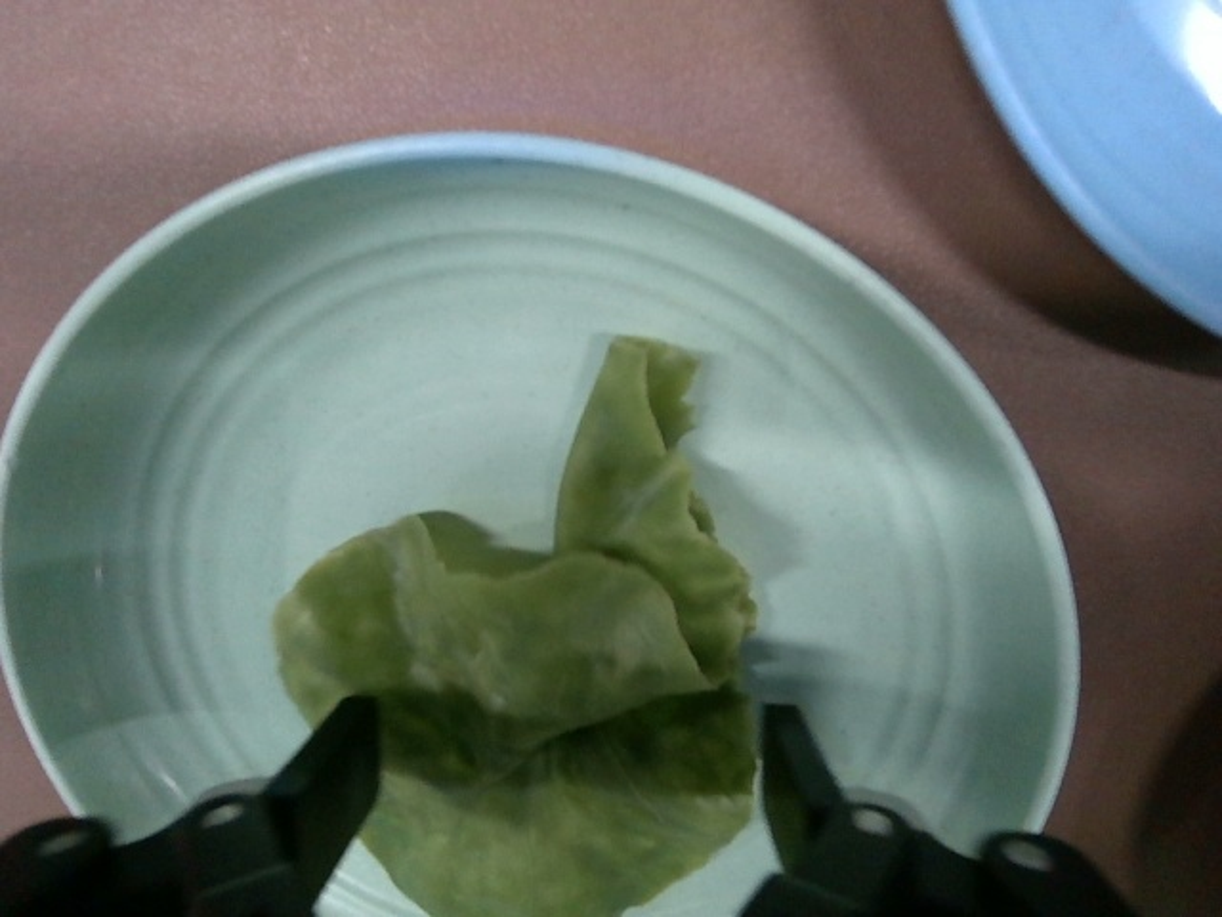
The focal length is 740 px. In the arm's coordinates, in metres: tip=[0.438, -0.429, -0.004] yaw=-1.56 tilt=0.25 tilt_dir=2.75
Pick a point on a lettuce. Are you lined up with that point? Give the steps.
Lettuce: pixel (556, 709)
Where the gripper would land: (570, 746)
Offset right in the image ≈ 0.003 m
Offset up in the image ≈ 0.029 m
Image right, in the arm's axes = (cos(yaw), sin(yaw)) = (cos(-1.56), sin(-1.56)) = (0.011, -1.000)
Image up, in the arm's axes = (-sin(yaw), cos(yaw)) = (1.000, 0.011)
Move = offset right × image right + offset up × image up = 0.003 × (0.011, -1.000) + 0.029 × (1.000, 0.011) = (0.029, -0.003) m
New position = tip + move = (0.438, -0.429) + (0.029, -0.003) = (0.467, -0.432) m
Distance to move = √(0.029² + (-0.003)²) = 0.029 m
Lined up (within 0.02 m)? 0.029 ≥ 0.02, so no
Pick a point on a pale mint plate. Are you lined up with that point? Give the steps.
Pale mint plate: pixel (231, 383)
Where the gripper would land: (570, 746)
Offset right in the image ≈ -0.055 m
Offset up in the image ≈ 0.086 m
Image right, in the arm's axes = (cos(yaw), sin(yaw)) = (cos(-1.56), sin(-1.56)) = (0.011, -1.000)
Image up, in the arm's axes = (-sin(yaw), cos(yaw)) = (1.000, 0.011)
Move = offset right × image right + offset up × image up = -0.055 × (0.011, -1.000) + 0.086 × (1.000, 0.011) = (0.085, 0.056) m
New position = tip + move = (0.438, -0.429) + (0.085, 0.056) = (0.523, -0.373) m
Distance to move = √(0.085² + 0.056²) = 0.102 m
Lined up (within 0.02 m)? 0.102 ≥ 0.02, so no
